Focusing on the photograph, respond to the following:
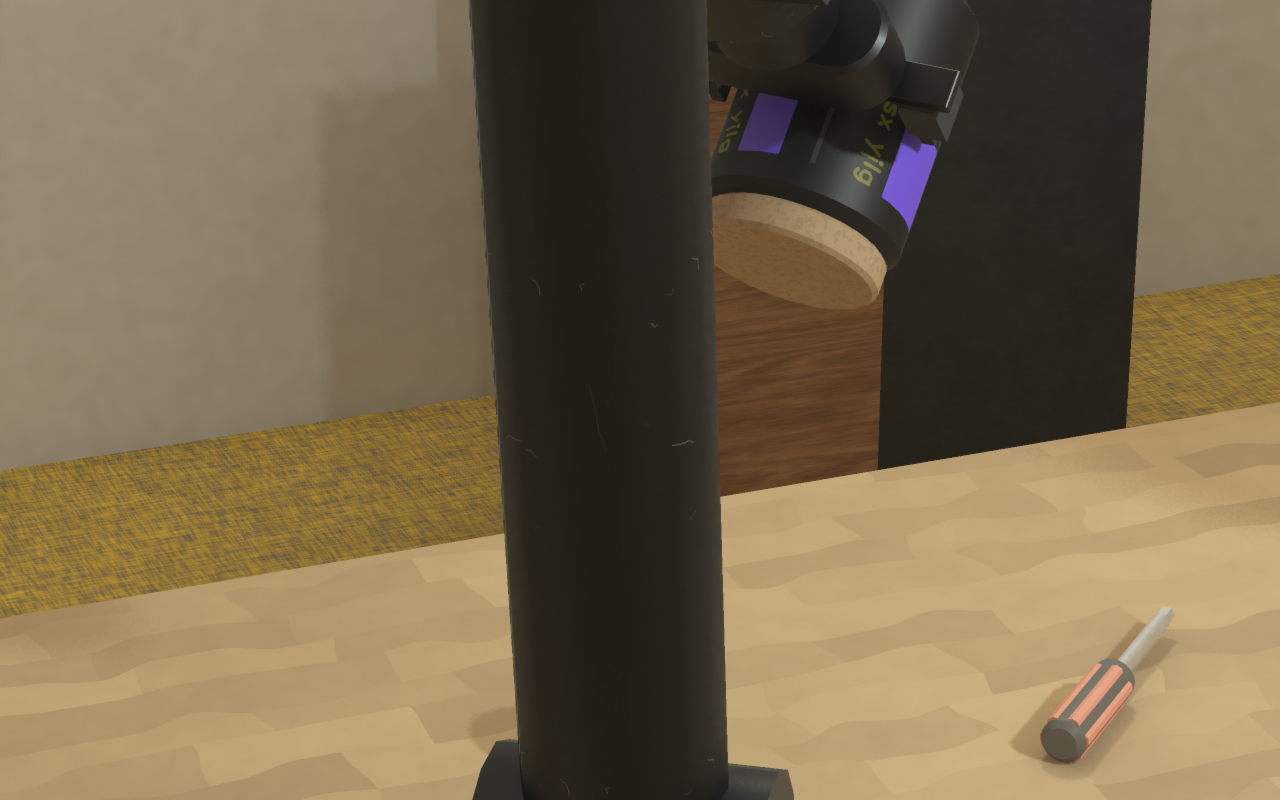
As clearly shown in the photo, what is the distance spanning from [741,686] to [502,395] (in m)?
0.692

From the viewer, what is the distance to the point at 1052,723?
174.4 cm

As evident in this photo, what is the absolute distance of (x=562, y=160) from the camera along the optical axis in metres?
1.084

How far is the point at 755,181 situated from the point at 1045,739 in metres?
0.368

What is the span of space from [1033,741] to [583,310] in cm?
71.5

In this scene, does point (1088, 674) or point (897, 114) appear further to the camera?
point (1088, 674)

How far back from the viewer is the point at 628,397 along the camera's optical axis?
112.9 cm

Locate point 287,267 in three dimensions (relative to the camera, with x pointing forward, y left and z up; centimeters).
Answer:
(436.7, 41.3, 15.5)

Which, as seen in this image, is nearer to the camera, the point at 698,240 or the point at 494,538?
the point at 698,240

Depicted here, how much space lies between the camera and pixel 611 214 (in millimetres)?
1093

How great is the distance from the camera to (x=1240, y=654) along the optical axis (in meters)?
1.858

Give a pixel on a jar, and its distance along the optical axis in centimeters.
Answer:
(829,177), 150.9 centimeters

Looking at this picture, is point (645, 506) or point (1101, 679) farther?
point (1101, 679)

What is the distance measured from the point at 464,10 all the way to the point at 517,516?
126.33 inches

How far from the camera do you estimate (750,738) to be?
1.772m

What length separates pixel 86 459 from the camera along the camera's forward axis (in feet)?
14.264

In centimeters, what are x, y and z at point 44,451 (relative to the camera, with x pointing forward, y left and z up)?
(432.9, 69.2, -6.0)

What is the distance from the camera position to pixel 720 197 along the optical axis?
152.7 centimetres
